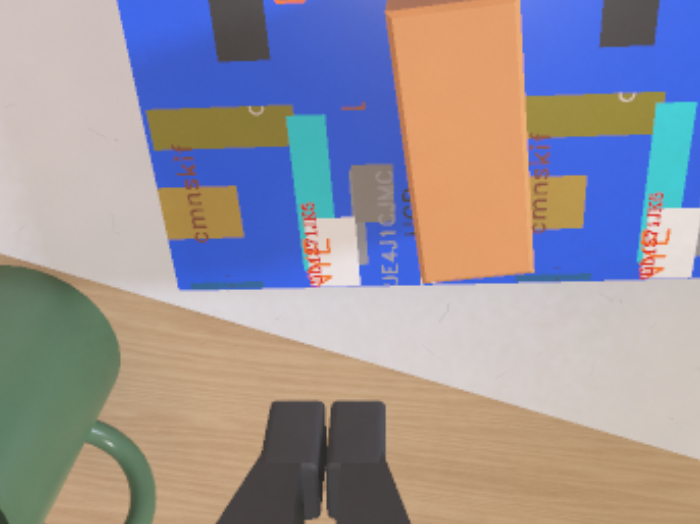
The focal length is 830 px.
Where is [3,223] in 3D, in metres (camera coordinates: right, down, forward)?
(-0.126, -0.014, 0.312)

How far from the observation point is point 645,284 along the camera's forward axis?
0.304 metres

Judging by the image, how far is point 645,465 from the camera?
1.154ft

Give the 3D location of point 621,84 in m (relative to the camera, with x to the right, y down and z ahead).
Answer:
(0.076, -0.050, 0.233)

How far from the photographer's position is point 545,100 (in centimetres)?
23.7

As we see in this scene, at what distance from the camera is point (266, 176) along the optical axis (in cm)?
25.5

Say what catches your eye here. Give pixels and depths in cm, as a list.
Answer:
- book (641, 19): 22.4 cm
- block (462, 119): 19.5 cm

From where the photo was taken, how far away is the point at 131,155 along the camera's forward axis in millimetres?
295

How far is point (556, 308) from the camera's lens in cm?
31.2

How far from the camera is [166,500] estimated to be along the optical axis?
0.382m

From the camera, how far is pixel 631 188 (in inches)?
9.76
